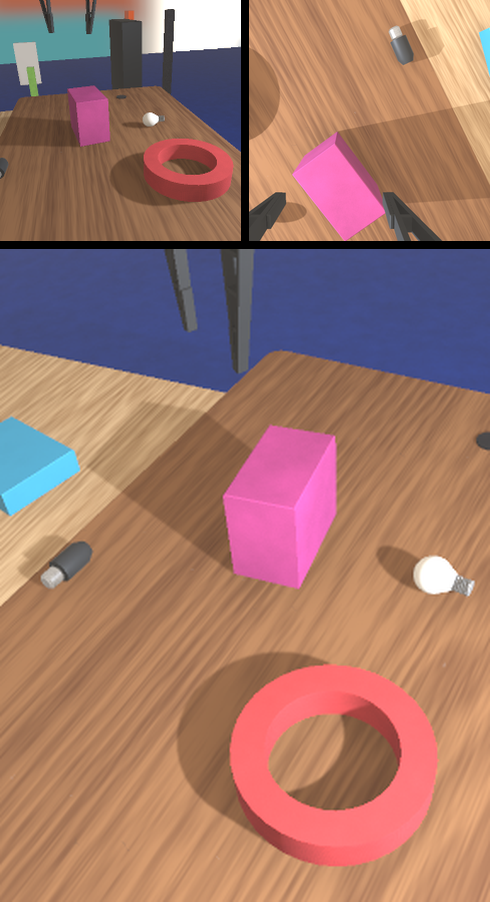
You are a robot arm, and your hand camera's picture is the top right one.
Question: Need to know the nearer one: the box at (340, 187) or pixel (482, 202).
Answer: Of pixel (482, 202) and the box at (340, 187), the one nearer the lens is the box at (340, 187).

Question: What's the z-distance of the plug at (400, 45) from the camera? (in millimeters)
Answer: Looking through the camera, the plug at (400, 45) is about 286 mm away.

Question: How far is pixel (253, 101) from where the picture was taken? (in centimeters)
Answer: Pixel (253, 101) appears at a camera distance of 29.4 cm.

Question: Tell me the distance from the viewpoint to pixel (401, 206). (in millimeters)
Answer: In camera coordinates, pixel (401, 206) has a depth of 119 mm.

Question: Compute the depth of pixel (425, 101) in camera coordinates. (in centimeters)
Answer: Along the camera's viewing axis, pixel (425, 101) is 31.5 cm out.

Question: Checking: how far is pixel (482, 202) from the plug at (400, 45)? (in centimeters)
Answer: The straight-line distance between pixel (482, 202) and the plug at (400, 45) is 22.7 cm.

